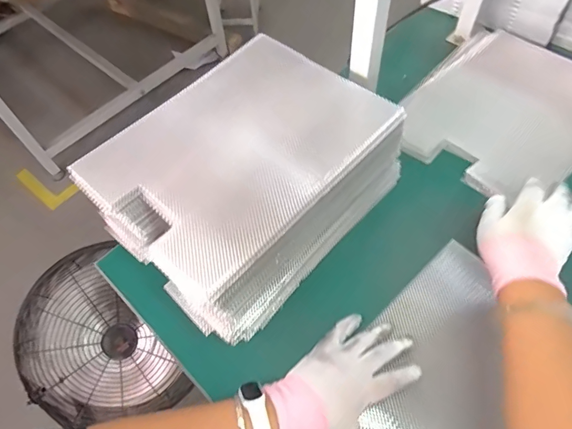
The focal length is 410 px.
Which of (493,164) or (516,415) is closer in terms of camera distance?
(516,415)

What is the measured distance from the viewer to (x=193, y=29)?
7.798 ft

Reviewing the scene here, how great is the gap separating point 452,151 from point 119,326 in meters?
0.799

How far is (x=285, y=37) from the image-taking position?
269.3 centimetres

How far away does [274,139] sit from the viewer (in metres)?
0.515

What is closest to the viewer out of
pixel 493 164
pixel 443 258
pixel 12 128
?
pixel 443 258

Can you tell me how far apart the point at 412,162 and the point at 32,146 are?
1.387m

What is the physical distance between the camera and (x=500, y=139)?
634 mm

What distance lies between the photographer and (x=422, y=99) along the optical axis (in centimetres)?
67.2

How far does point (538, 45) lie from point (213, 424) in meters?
0.811

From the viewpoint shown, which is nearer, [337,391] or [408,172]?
[337,391]

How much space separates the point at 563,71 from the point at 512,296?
49.5cm

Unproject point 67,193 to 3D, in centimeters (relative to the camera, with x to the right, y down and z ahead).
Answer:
(-87.3, -8.5, 160.8)

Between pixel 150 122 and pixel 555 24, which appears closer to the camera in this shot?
pixel 150 122

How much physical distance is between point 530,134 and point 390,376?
44.2 cm

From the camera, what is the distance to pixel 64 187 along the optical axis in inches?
65.29

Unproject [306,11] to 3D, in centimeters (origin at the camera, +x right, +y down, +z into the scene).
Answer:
(13.4, -131.5, 263.2)

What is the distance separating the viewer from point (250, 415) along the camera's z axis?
40.3cm

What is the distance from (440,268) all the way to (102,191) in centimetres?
45.0

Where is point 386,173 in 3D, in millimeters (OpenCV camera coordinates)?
(144, -58, 582)

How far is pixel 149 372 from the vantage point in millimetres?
989

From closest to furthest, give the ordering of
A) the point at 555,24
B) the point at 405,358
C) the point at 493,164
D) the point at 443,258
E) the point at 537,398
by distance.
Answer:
1. the point at 537,398
2. the point at 405,358
3. the point at 443,258
4. the point at 493,164
5. the point at 555,24

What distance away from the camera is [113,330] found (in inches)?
36.98
